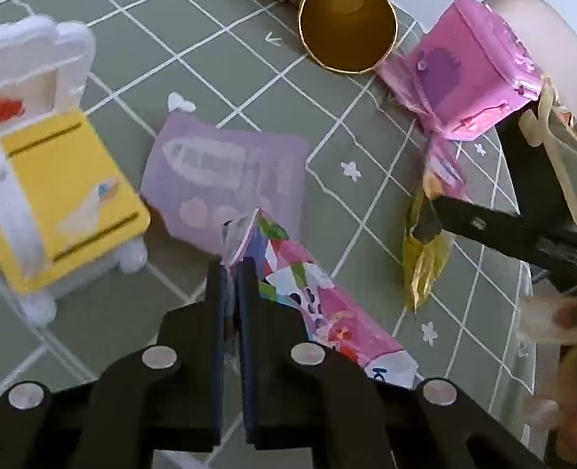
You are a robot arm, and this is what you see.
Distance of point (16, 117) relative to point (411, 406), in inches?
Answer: 6
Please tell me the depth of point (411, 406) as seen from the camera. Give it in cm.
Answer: 7
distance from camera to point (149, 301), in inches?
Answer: 6
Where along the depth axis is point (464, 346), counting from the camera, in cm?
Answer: 25
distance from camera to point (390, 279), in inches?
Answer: 9
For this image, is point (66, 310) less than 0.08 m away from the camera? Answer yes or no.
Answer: No
